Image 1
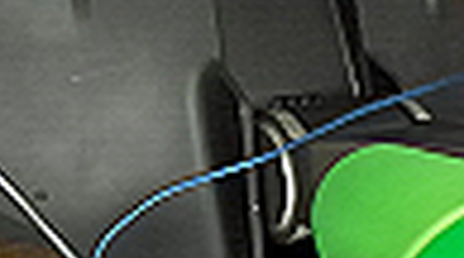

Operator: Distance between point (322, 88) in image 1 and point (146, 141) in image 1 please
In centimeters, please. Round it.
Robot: about 23 cm
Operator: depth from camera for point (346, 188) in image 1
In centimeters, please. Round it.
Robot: about 17 cm
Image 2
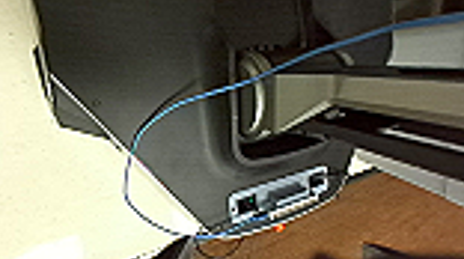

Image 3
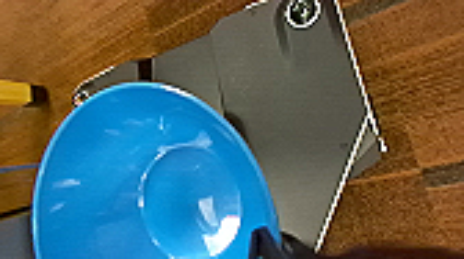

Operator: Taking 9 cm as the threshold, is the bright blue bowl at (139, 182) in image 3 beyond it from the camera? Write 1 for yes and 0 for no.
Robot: 1
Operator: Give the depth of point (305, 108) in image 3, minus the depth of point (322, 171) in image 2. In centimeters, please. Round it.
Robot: -13 cm
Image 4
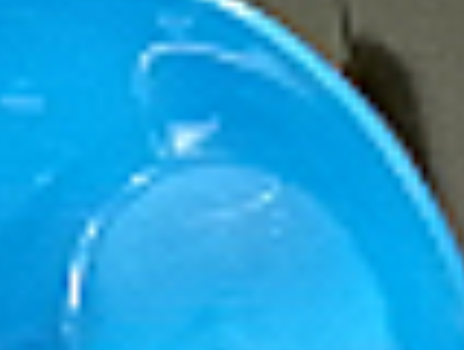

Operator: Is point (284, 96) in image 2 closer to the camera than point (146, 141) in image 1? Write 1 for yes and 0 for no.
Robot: 1
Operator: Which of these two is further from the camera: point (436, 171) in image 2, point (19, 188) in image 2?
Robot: point (19, 188) in image 2
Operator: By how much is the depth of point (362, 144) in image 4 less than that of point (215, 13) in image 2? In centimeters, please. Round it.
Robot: 29 cm
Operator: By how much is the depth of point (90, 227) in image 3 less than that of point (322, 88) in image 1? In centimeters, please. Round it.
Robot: 36 cm
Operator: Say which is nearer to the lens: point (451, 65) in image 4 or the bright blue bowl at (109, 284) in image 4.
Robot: the bright blue bowl at (109, 284) in image 4
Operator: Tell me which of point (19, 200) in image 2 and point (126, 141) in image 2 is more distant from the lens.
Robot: point (19, 200) in image 2
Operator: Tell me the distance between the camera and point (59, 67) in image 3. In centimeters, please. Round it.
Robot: about 93 cm
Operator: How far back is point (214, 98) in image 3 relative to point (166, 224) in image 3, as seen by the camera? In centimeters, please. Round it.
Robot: about 32 cm
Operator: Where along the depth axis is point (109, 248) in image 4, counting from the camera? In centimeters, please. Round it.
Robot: about 20 cm
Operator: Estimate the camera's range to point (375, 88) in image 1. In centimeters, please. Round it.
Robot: about 53 cm
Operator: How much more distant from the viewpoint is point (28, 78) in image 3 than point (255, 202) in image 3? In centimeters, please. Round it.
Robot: about 81 cm
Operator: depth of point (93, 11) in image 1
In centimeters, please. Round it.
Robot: about 41 cm
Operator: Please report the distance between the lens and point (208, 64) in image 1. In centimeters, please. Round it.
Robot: about 44 cm
